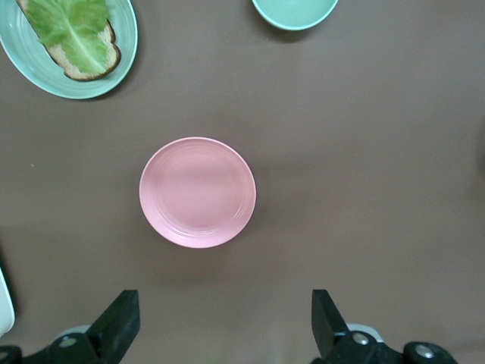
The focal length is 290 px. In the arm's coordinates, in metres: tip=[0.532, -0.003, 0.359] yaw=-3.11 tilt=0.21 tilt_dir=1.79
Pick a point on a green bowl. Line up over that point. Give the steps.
Green bowl: at (285, 14)
Going straight down, the gripper lands at: (230, 162)
Error right in the image ≈ 0.090 m
Error up in the image ≈ 0.226 m
Image right, in the arm's axes = (cos(yaw), sin(yaw)) = (cos(-3.11), sin(-3.11)) = (-1.000, -0.032)
Image up, in the arm's axes = (-sin(yaw), cos(yaw)) = (0.032, -1.000)
Move = error right × image right + error up × image up = 0.090 × (-1.000, -0.032) + 0.226 × (0.032, -1.000) = (-0.083, -0.229) m
Goal = tip + move = (0.532, -0.003) + (-0.083, -0.229) = (0.449, -0.232) m
Length of the move = √((-0.083)² + (-0.229)²) = 0.244 m
Lined up to begin with (within 0.02 m)? 0.244 ≥ 0.02, so no
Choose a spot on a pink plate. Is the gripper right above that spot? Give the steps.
Pink plate: at (198, 189)
Going straight down, the gripper lands at: (230, 162)
Error right in the image ≈ -0.060 m
Error up in the image ≈ -0.049 m
Image right, in the arm's axes = (cos(yaw), sin(yaw)) = (cos(-3.11), sin(-3.11)) = (-1.000, -0.032)
Image up, in the arm's axes = (-sin(yaw), cos(yaw)) = (0.032, -1.000)
Move = error right × image right + error up × image up = -0.060 × (-1.000, -0.032) + (-0.049) × (0.032, -1.000) = (0.058, 0.051) m
Goal = tip + move = (0.532, -0.003) + (0.058, 0.051) = (0.590, 0.048) m
Length of the move = √(0.058² + 0.051²) = 0.077 m
Lined up (within 0.02 m)? 0.077 ≥ 0.02, so no
